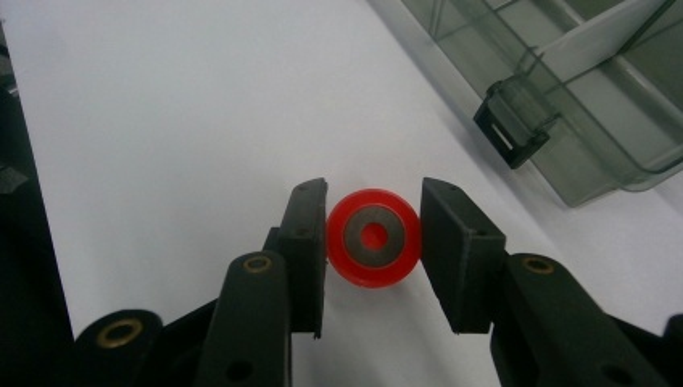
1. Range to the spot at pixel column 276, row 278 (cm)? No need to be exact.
Approximately 6cm.
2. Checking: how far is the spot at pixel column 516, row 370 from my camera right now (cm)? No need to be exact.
Approximately 6cm.
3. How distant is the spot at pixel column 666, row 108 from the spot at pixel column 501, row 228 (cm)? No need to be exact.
Approximately 9cm.
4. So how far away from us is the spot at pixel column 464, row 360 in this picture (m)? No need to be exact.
Approximately 0.12m.
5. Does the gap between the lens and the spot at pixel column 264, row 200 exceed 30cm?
No.
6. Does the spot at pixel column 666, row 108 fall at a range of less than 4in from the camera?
No.
